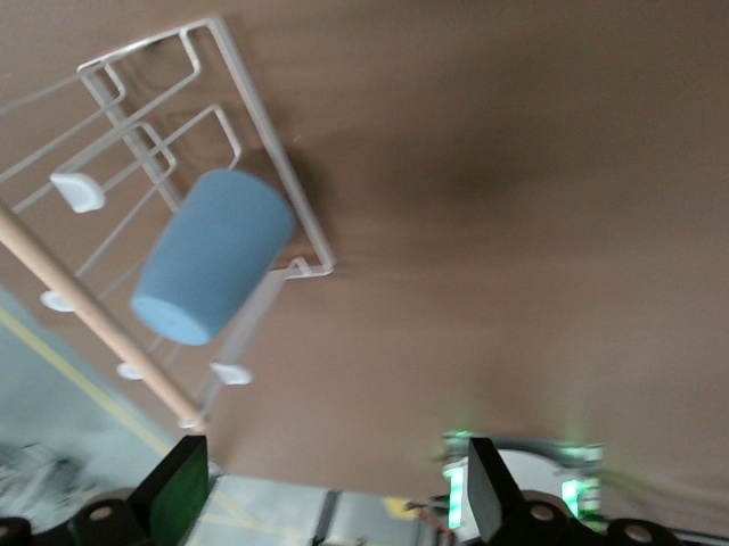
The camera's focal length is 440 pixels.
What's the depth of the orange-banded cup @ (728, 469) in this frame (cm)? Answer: I don't see an orange-banded cup.
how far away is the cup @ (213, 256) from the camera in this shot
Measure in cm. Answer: 28.0 cm from the camera.
